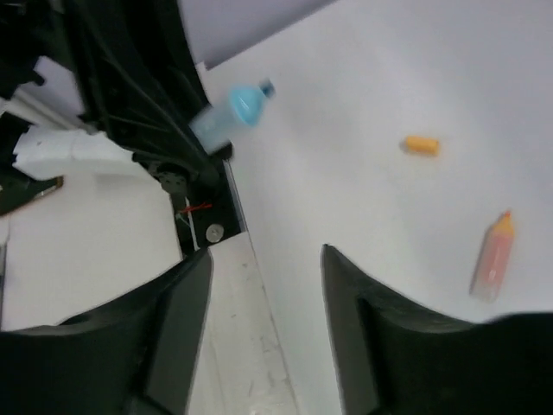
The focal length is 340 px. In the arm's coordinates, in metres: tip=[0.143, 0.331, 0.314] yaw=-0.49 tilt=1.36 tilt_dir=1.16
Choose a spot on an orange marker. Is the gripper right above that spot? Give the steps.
Orange marker: pixel (494, 257)
Spot straight below the gripper: (358, 334)
Gap right in the image ≈ 0.155 m
Gap up in the image ≈ 0.068 m
Image right, in the arm's axes = (cos(yaw), sin(yaw)) = (cos(-0.49), sin(-0.49)) = (0.882, -0.471)
Image up, in the arm's axes = (-sin(yaw), cos(yaw)) = (0.471, 0.882)
Move = gap right * image right + gap up * image up = 0.155 * (0.882, -0.471) + 0.068 * (0.471, 0.882) = (0.169, -0.013) m
Target = tip + move = (0.143, 0.331) + (0.169, -0.013) = (0.312, 0.318) m
Distance to move = sqrt(0.169^2 + (-0.013)^2) = 0.169 m
Lined up (within 0.02 m)? 0.169 >= 0.02, so no
